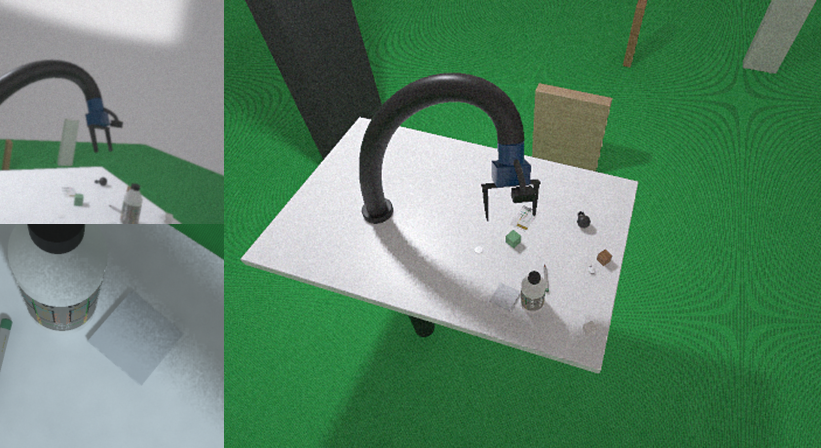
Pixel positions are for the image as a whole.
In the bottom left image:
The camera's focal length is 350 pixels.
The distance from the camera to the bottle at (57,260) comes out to 199 millimeters.
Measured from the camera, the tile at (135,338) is 310 millimeters away.
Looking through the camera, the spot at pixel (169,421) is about 304 millimeters away.
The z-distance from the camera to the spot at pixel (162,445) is 299 millimeters.
